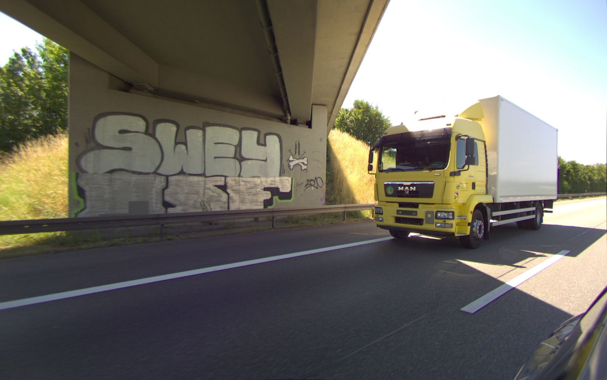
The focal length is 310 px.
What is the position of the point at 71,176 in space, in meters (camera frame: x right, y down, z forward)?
(-7.45, -0.30, 10.25)

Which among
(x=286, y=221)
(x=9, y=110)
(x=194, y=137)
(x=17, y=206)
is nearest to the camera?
(x=17, y=206)

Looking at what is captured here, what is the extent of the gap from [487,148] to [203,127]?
1031 cm

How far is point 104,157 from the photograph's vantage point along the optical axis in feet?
35.6

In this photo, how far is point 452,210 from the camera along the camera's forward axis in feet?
24.2

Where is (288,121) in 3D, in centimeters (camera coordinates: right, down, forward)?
(-56, -322, 1618)

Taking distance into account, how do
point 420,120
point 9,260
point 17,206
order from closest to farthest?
point 9,260 → point 420,120 → point 17,206

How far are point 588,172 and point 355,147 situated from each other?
228 ft

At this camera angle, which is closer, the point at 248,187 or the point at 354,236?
the point at 354,236

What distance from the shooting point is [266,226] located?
1190 cm

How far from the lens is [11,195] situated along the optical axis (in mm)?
11183

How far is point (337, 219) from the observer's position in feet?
46.2

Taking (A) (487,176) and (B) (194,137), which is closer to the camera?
(A) (487,176)

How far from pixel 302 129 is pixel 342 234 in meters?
8.22

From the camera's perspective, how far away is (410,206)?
8135 millimetres

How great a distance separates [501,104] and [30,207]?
48.2 ft

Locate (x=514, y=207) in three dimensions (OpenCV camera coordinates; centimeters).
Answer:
(645, 61, 940)

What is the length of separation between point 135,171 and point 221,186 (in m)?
3.49

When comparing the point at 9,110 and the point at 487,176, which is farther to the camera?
the point at 9,110

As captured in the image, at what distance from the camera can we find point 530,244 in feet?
26.6

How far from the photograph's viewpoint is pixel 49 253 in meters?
6.94

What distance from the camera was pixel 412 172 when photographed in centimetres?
811

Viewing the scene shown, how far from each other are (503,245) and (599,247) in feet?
7.18
